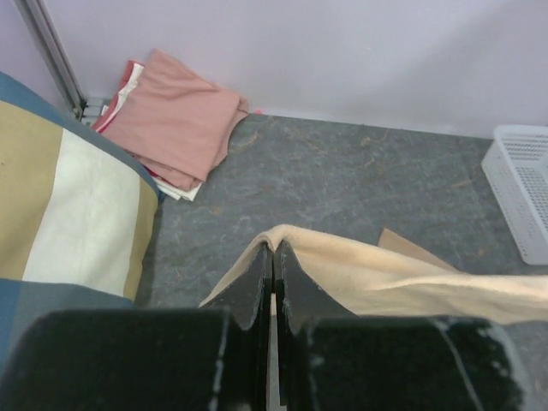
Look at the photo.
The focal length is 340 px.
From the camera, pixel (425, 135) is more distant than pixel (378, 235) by 16.9 cm.
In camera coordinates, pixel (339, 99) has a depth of 79.2 cm.
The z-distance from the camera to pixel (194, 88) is 70.3 cm.
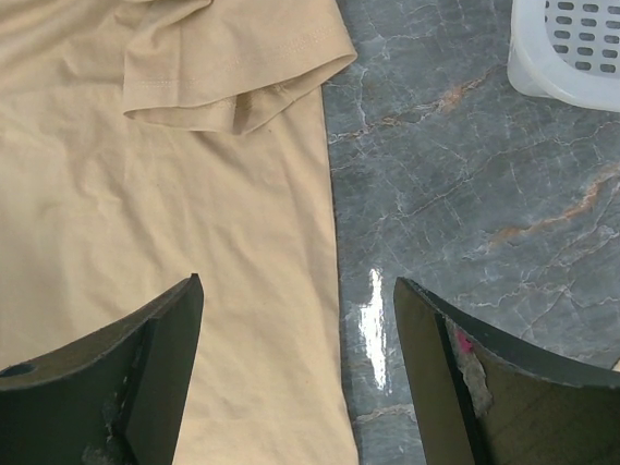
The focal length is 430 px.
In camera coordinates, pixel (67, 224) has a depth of 29.6 cm.
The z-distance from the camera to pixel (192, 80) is 29.0 cm.
